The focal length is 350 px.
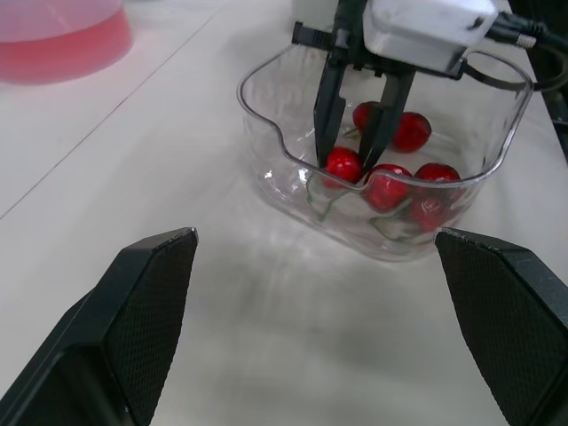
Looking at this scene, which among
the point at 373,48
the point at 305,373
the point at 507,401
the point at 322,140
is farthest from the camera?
the point at 322,140

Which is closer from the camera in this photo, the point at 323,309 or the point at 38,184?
the point at 323,309

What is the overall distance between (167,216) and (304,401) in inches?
5.82

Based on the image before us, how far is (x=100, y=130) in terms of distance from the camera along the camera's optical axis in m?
0.307

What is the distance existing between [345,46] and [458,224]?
0.138 metres

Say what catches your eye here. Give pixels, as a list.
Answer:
- clear bowl (266, 143)

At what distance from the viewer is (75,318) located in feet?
0.193

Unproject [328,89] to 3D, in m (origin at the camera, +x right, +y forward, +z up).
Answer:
(0.027, 0.210, 0.076)

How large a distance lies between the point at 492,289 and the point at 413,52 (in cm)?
9.6

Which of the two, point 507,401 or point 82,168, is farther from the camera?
point 82,168

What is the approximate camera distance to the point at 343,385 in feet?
0.551

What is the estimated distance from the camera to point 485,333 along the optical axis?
0.075m

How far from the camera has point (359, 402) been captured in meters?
0.162

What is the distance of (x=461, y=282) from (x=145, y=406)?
7.7cm

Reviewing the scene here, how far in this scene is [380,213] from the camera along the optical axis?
8.70 inches

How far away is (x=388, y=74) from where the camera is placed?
211 mm

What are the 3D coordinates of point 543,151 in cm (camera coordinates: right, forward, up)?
(22.2, 29.5, 5.4)

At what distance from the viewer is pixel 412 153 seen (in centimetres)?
28.2
